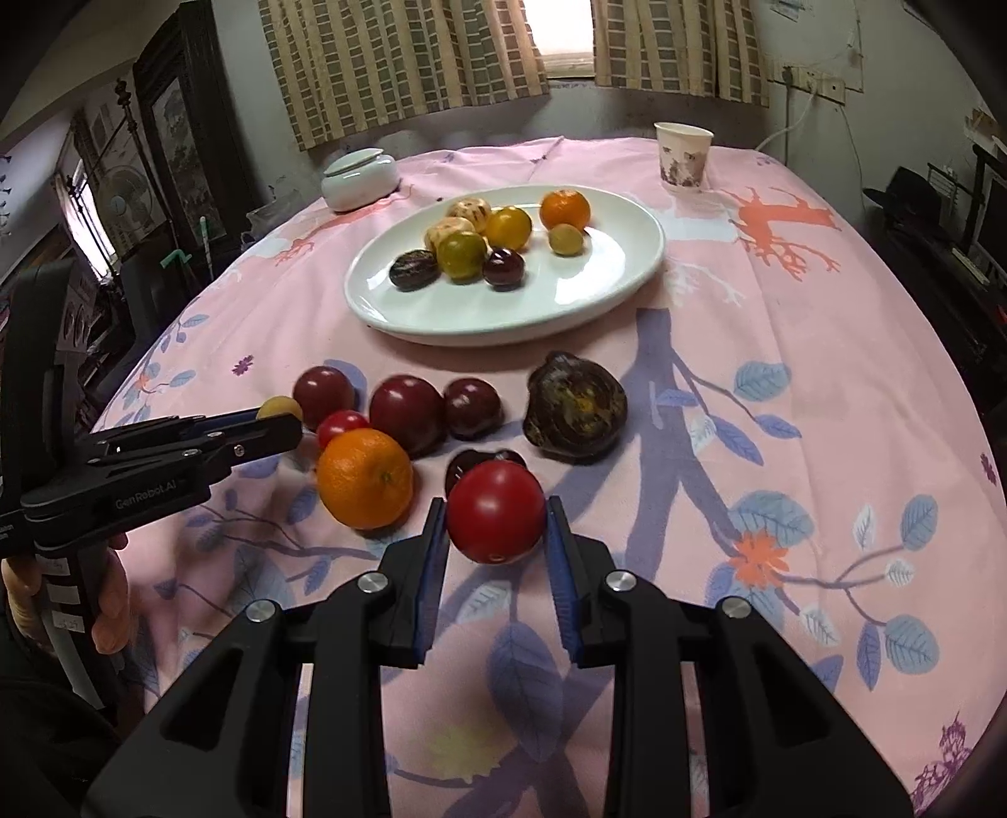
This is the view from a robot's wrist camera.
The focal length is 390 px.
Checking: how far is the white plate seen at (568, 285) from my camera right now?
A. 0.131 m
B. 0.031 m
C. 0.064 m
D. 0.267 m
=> D.
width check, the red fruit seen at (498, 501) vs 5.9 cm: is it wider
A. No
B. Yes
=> A.
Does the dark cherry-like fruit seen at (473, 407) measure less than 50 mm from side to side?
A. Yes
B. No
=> A.
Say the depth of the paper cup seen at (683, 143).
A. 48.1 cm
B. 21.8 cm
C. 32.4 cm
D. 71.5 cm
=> C.
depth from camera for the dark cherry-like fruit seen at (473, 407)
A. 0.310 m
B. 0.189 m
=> B.
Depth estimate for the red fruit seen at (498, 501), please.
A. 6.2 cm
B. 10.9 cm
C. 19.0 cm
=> B.
